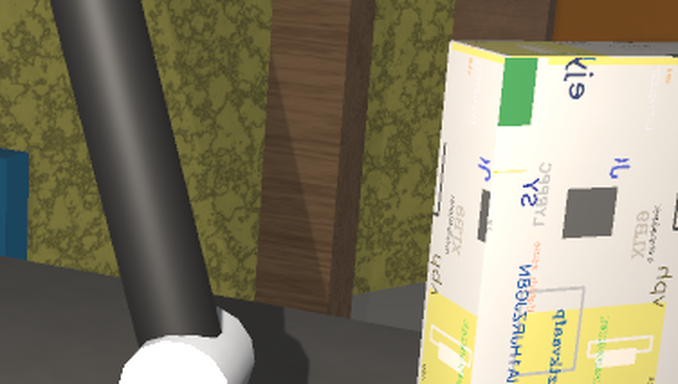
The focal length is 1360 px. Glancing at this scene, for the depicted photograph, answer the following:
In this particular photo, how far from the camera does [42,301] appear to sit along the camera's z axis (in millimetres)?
1104

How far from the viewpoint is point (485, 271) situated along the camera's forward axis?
67.1cm

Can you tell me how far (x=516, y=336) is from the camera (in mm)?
689

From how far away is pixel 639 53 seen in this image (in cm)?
69.2

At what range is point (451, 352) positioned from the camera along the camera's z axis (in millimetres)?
700

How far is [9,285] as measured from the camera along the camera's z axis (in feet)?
3.735

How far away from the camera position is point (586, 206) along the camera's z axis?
688mm

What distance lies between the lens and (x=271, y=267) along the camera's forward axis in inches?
96.27
